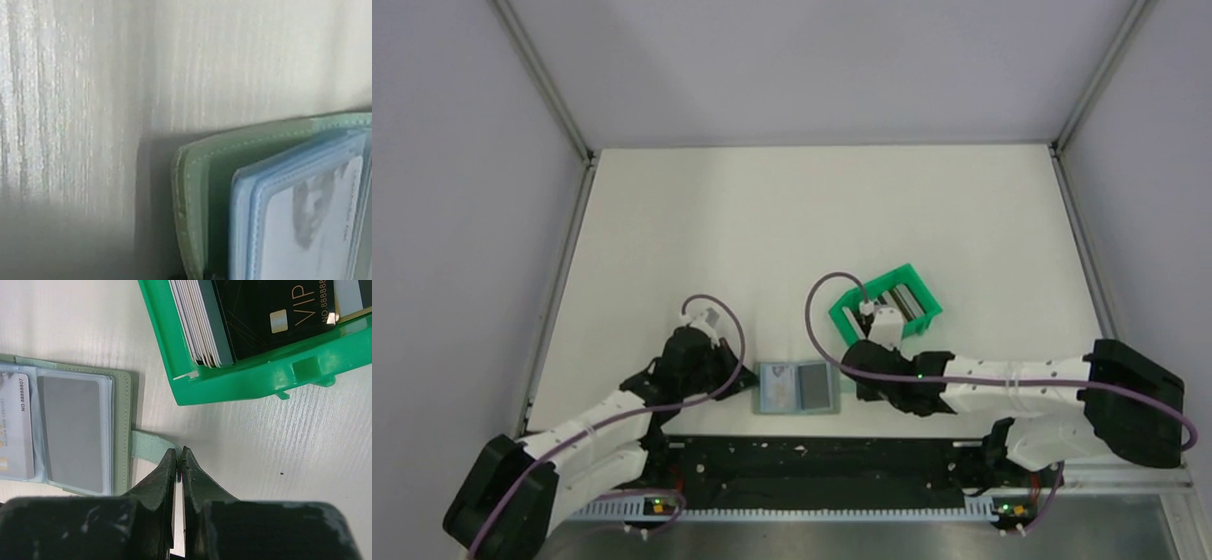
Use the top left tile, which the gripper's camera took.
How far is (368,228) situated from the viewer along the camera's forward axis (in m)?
0.18

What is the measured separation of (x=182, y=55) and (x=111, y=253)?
0.158ft

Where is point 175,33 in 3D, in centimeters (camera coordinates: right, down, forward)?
(-0.2, -2.3, 12.9)

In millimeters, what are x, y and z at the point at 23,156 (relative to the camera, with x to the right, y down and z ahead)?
(-31, 3, 110)

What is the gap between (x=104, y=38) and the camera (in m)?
0.12

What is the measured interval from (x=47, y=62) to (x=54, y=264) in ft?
0.14

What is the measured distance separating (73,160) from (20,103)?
0.056 ft

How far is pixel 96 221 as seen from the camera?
125 millimetres

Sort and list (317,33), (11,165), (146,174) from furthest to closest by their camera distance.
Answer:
(317,33) → (146,174) → (11,165)

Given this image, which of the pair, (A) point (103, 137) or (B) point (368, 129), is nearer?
(A) point (103, 137)

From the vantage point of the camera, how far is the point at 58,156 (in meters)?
0.12

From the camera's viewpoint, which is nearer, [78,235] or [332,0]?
[78,235]

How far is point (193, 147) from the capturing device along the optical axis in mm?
134

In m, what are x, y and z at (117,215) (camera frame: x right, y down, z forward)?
(-0.016, 0.018, 0.129)

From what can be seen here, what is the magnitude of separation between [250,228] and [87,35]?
5.9cm

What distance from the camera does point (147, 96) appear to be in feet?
0.42

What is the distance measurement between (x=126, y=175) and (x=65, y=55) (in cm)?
3.1

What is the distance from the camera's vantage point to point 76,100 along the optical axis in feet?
0.38

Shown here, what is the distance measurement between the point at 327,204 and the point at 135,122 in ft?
0.21

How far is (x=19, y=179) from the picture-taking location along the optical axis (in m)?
0.11

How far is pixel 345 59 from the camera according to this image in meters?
0.18

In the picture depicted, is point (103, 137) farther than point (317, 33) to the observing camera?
No

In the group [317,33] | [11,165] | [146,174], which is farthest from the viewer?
[317,33]
